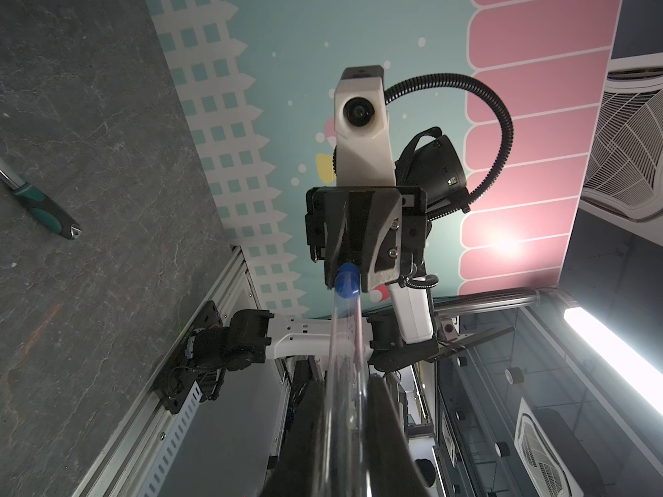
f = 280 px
Depth of the spot at column 73, row 127 from the viewer? Answer: roughly 35.5 cm
Seen from the camera, which is farther off, the spot at column 185, row 186 or the spot at column 385, row 199? Answer: the spot at column 185, row 186
How much further from the lens than the spot at column 60, row 452 is the spot at column 293, row 251? Answer: roughly 49.5 cm
130 cm: is the spot at column 647, row 370 farther than that from the camera? Yes or no? Answer: no
I'm wondering how far the spot at column 647, row 370 is from the spot at column 293, row 251. Answer: roughly 81.3 cm
